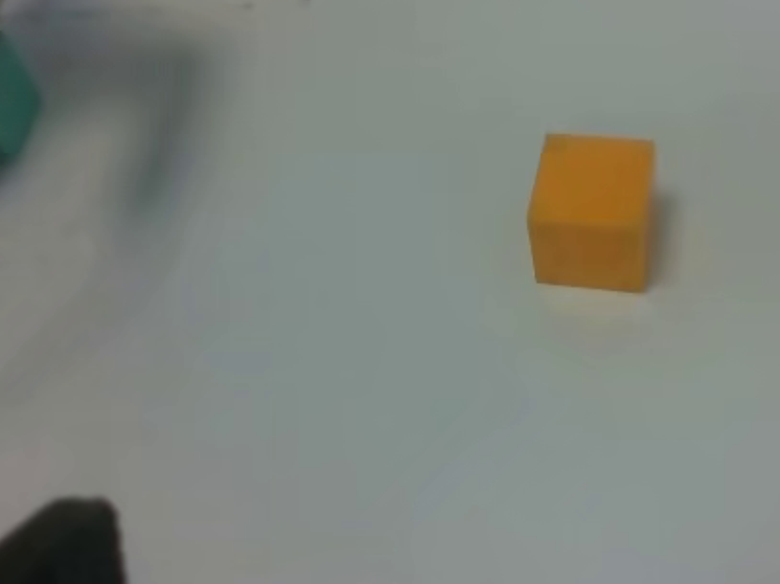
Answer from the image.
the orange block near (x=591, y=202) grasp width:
4 centimeters
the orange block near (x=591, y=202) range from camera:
40 centimeters
